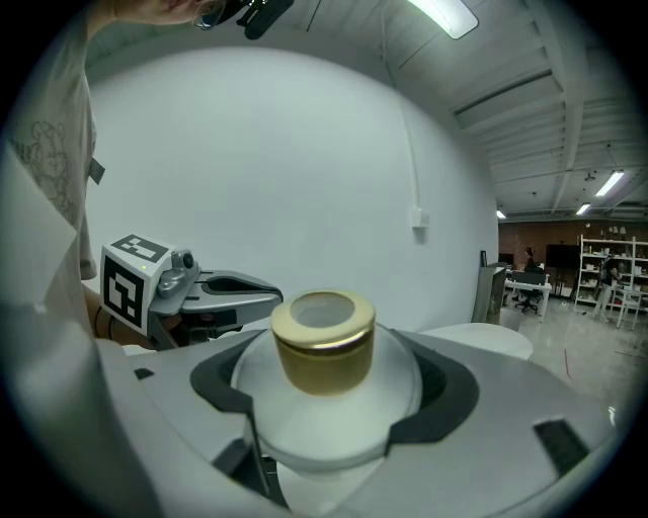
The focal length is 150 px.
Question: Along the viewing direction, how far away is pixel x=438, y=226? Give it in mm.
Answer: 714 millimetres

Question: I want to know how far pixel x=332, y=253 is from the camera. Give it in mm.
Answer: 501 millimetres

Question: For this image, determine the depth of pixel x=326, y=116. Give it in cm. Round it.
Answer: 46 centimetres

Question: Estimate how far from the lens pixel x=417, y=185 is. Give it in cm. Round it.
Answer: 64 centimetres

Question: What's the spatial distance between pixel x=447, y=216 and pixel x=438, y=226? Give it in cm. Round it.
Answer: 13 centimetres

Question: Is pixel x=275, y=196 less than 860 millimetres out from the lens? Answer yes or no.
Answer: yes

